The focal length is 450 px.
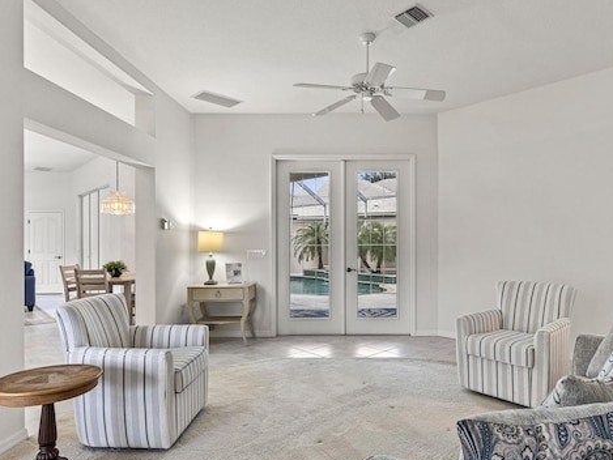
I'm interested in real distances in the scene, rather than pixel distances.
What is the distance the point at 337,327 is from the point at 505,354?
2881 millimetres

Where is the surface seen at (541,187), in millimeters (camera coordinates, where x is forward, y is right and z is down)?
(4746, 2561, -462)

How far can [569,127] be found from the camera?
14.8 feet

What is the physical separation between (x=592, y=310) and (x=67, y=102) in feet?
16.3

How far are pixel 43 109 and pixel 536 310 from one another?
4.05 metres

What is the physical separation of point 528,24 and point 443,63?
90 centimetres

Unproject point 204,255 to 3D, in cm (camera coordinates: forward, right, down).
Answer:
(602, -131, 34)

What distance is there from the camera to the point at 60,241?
1125cm

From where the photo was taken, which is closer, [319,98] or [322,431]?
[322,431]

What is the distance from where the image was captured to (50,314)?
27.1 ft

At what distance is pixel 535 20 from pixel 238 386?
148 inches

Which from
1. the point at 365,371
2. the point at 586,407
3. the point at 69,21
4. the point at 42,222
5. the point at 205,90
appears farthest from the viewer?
the point at 42,222

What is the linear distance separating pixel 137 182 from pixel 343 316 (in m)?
2.94

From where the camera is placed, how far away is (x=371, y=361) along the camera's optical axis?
4589 mm

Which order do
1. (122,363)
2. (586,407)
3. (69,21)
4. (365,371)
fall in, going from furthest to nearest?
(365,371) > (69,21) > (122,363) > (586,407)

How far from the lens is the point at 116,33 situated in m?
3.81

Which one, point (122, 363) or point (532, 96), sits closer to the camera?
point (122, 363)

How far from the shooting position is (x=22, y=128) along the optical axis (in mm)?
3093

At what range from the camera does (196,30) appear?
366 cm

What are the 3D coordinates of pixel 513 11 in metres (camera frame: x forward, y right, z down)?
(3.19, 1.49, -1.57)

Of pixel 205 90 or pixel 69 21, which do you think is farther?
pixel 205 90

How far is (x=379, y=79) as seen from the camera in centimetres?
315

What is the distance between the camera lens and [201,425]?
10.2ft
